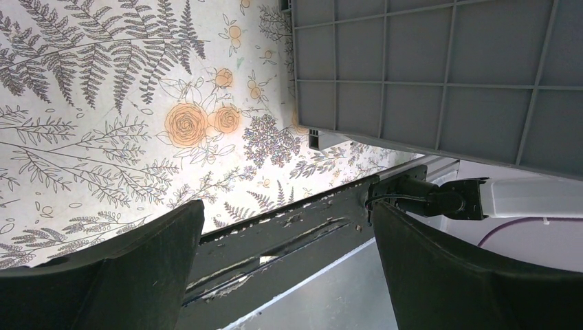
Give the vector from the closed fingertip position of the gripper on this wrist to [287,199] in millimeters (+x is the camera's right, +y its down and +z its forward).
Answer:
(-5, 20, 226)

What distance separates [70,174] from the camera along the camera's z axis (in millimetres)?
217

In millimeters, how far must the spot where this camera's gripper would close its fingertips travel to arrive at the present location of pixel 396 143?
133

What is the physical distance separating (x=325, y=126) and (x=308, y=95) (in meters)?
0.038

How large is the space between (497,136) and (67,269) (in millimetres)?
224

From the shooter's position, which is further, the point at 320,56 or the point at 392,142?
the point at 320,56

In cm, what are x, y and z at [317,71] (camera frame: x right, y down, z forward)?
(2.4, -9.4, 28.9)

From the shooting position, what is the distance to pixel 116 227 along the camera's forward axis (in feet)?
0.809

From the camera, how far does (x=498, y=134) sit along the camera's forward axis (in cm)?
18.8

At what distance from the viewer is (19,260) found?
0.209m

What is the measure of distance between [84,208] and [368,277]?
498 millimetres

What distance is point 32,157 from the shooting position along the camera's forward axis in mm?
200

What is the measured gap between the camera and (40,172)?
0.205 meters

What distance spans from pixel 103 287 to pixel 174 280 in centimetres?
4.5

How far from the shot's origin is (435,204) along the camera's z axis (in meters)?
0.482

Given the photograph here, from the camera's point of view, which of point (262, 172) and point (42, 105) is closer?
point (42, 105)

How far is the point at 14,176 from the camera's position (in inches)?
7.72

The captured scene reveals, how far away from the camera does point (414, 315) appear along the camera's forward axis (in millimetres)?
101

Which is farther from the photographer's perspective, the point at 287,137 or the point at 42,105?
the point at 287,137

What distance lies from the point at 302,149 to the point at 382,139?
0.137 meters

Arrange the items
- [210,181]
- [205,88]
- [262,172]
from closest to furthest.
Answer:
[205,88]
[210,181]
[262,172]

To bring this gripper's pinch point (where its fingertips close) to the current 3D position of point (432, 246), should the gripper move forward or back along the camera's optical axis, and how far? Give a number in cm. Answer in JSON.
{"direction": "back", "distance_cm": 6.1}

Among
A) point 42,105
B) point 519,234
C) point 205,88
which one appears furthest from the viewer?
point 519,234

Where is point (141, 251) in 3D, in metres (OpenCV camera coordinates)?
(-0.046, 0.025, 0.088)

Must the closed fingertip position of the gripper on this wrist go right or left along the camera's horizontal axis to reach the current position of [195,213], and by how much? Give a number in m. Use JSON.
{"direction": "left", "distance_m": 0.043}

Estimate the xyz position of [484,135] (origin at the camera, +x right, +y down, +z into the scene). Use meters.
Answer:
(0.127, -0.022, 0.194)

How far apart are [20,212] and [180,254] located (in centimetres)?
16.7
